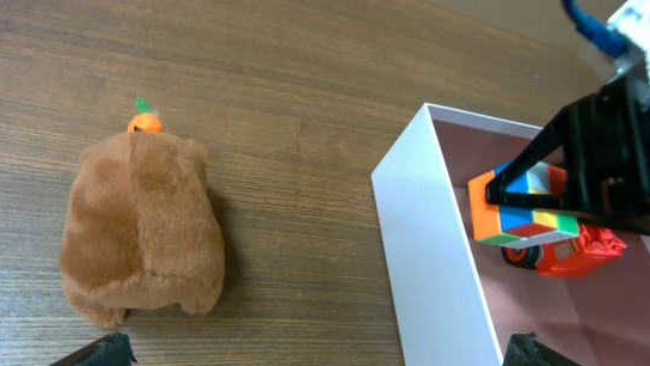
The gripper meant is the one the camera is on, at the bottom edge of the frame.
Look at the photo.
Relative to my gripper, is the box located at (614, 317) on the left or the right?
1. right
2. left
1
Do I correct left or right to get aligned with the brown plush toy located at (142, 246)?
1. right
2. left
2
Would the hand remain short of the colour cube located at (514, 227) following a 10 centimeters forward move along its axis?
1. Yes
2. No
1
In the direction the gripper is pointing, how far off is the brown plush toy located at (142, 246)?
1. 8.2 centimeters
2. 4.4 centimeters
1
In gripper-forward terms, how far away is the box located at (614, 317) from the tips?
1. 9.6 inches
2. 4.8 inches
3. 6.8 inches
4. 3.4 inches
3
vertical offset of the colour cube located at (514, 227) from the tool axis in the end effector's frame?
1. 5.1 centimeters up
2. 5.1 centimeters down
2
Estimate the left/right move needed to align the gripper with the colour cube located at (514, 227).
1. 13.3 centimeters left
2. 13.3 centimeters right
2
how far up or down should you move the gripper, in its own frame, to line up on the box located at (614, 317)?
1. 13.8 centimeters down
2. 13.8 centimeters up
1
